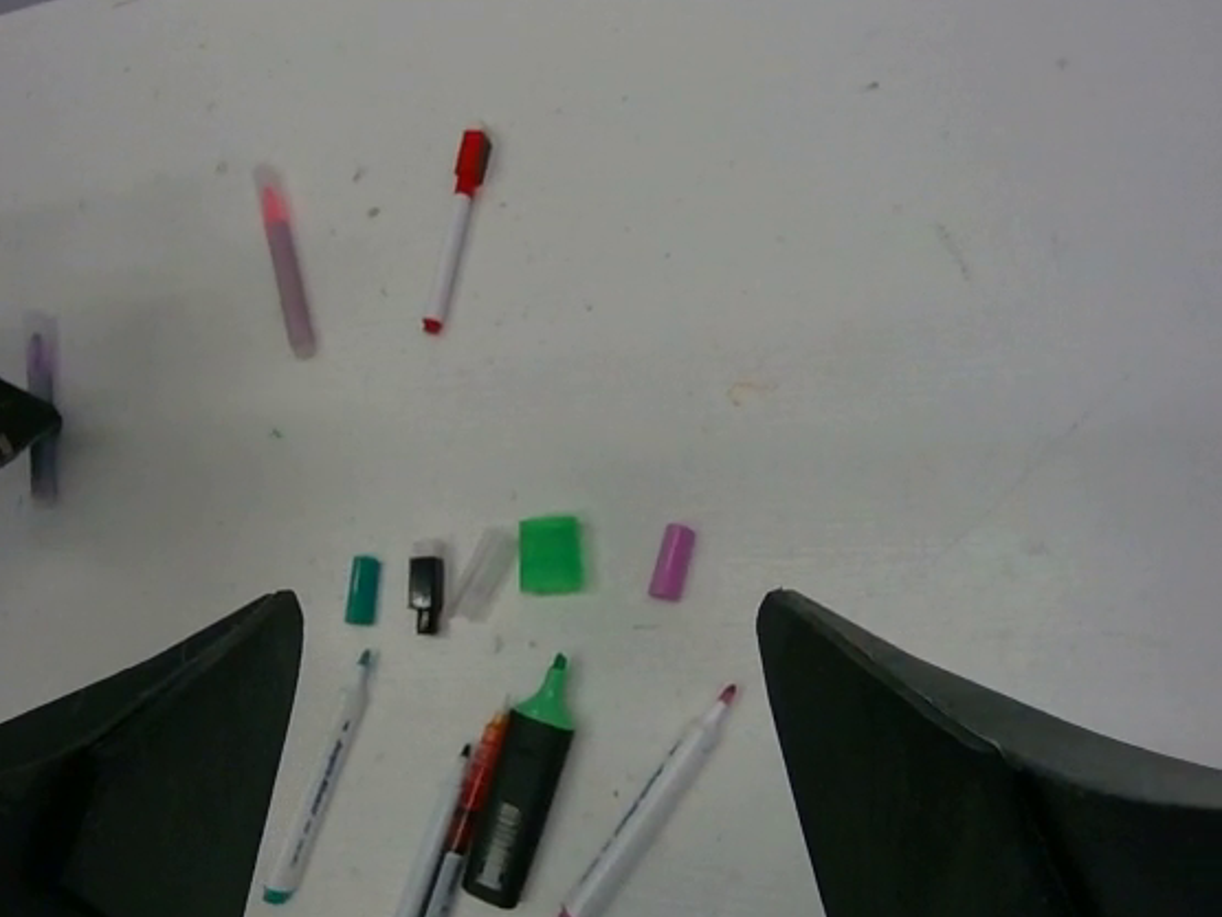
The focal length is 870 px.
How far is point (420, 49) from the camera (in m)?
0.468
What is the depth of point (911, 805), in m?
0.092
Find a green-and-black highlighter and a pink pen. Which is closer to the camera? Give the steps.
Green-and-black highlighter: at (524, 792), depth: about 33.7 cm
Pink pen: at (284, 262), depth: about 44.9 cm
Compare the depths: 33.7 < 44.9
Answer: green-and-black highlighter
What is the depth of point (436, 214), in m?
0.437
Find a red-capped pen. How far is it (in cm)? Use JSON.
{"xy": [456, 229], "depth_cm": 42.3}
